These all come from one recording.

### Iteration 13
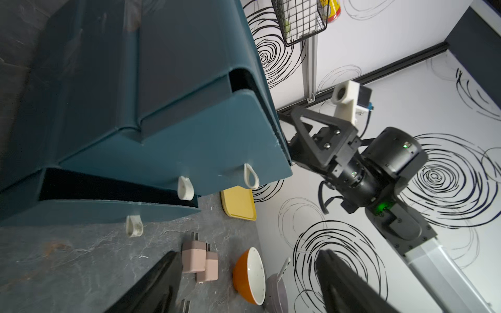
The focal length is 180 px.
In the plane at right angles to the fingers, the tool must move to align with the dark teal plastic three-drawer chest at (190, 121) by 3.3 centimetres left and 6.1 centimetres up.

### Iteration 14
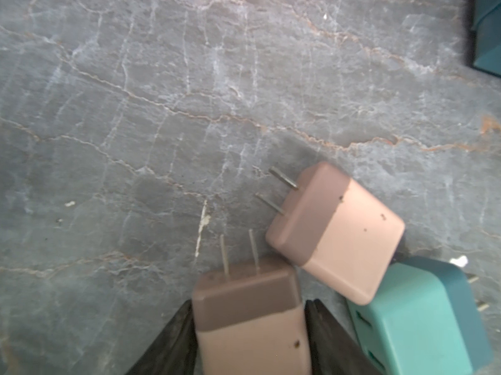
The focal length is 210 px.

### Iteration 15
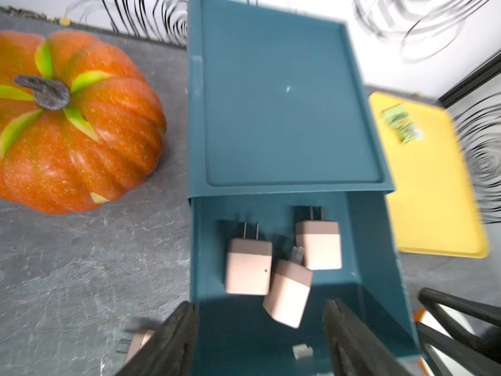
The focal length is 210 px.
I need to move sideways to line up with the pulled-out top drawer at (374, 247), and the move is 12.1 centimetres right.
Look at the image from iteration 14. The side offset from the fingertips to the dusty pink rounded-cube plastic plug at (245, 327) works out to 0.2 centimetres left.

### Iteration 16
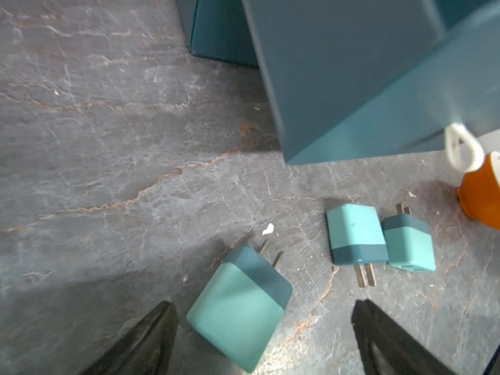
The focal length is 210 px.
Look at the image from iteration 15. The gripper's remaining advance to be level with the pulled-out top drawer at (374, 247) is 10.9 centimetres.
